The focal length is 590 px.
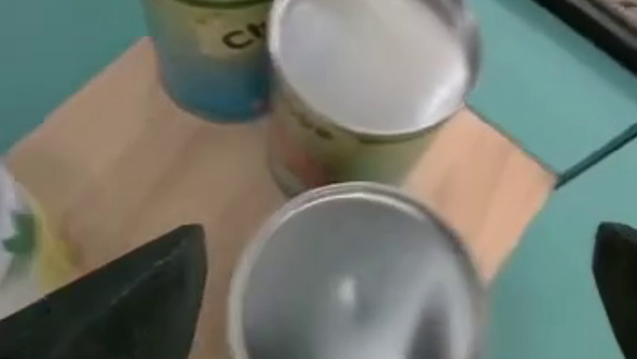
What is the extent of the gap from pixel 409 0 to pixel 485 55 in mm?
173

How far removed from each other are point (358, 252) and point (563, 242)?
0.624 feet

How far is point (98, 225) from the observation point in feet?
0.818

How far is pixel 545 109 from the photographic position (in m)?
0.339

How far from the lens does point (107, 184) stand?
0.838 feet

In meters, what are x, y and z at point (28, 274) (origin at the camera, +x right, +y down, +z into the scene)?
(-0.088, 0.029, 0.189)

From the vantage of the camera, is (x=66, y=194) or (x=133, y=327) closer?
(x=133, y=327)

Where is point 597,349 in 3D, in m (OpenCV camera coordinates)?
(0.144, 0.087, 0.298)

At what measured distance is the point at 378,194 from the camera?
0.563 feet

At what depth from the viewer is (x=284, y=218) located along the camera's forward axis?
0.543 feet

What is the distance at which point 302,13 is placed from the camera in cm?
18.2

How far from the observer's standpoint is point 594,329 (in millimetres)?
301

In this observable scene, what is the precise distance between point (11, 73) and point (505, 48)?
10.72 inches

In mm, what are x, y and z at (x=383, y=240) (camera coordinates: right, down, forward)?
(19, 17, 170)

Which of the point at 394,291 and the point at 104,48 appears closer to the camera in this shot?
the point at 394,291

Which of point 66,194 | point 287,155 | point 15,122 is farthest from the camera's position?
point 15,122

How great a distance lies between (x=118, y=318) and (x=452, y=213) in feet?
0.684

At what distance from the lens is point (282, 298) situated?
162 mm

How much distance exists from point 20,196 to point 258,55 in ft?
0.296

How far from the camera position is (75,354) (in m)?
0.069

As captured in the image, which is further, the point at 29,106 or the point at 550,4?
the point at 550,4

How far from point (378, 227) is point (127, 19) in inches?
8.70

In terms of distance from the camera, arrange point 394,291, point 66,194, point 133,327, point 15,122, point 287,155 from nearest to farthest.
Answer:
1. point 133,327
2. point 394,291
3. point 287,155
4. point 66,194
5. point 15,122
